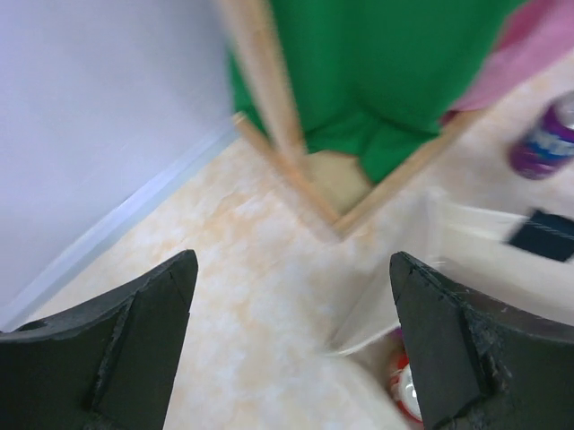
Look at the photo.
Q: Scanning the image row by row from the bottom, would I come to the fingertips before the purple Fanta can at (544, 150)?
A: Yes.
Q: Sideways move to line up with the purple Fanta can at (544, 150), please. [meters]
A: Approximately 0.288 meters right.
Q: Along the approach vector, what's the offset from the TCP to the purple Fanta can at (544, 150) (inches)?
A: 9.3 inches more.
